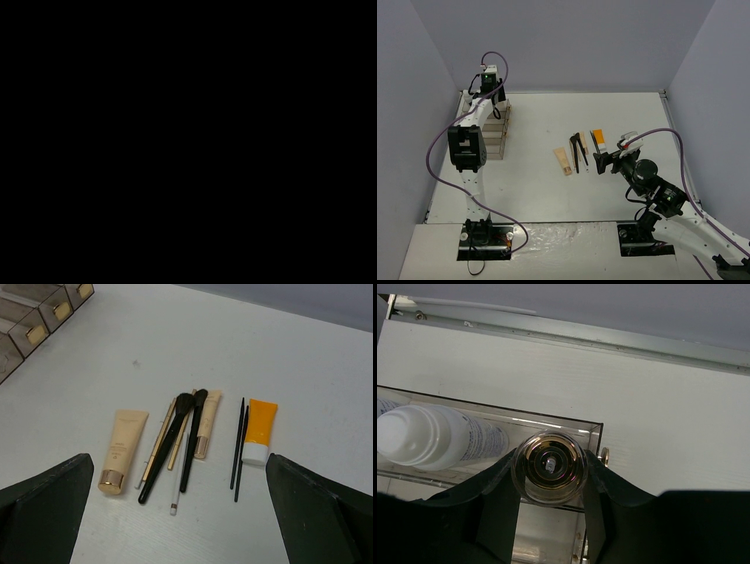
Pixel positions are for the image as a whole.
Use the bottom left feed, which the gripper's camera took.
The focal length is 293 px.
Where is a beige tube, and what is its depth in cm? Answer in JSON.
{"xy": [123, 446], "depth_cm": 41.7}
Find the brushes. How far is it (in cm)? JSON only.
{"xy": [163, 449], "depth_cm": 43.1}
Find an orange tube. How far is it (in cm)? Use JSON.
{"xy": [261, 427], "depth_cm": 43.7}
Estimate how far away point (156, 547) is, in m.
0.365
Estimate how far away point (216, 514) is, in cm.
38.5
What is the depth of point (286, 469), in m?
0.120
